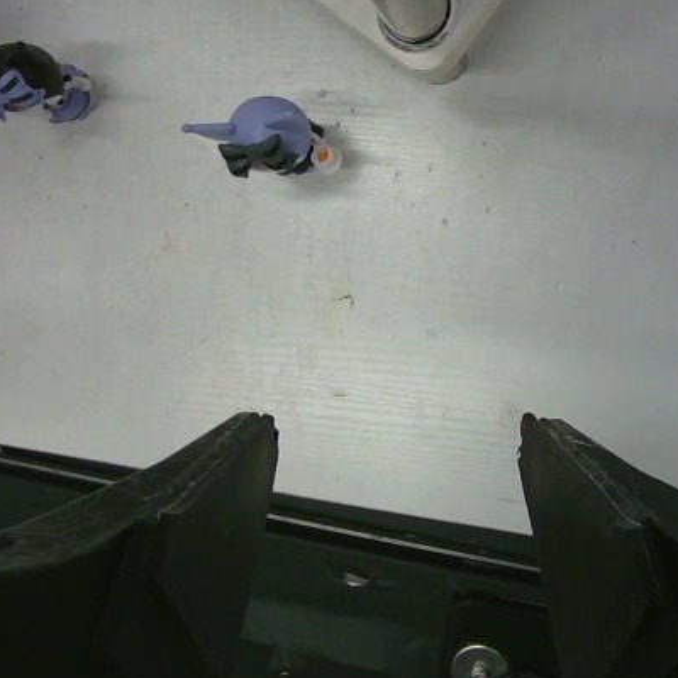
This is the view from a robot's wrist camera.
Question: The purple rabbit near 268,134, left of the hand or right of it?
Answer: left

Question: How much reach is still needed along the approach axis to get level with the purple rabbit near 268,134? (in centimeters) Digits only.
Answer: 15.4

